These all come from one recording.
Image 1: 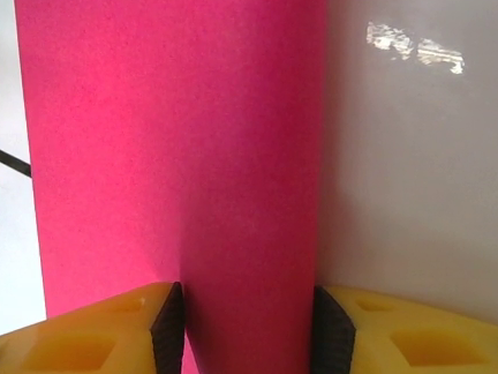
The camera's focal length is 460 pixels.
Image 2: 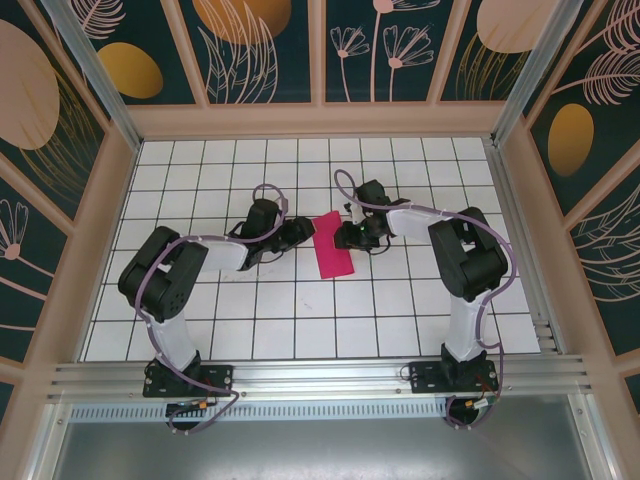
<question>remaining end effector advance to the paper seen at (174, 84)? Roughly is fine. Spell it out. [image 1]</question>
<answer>Ten millimetres.</answer>
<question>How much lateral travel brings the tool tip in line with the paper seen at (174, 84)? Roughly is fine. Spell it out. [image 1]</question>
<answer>Left by fourteen millimetres.</answer>
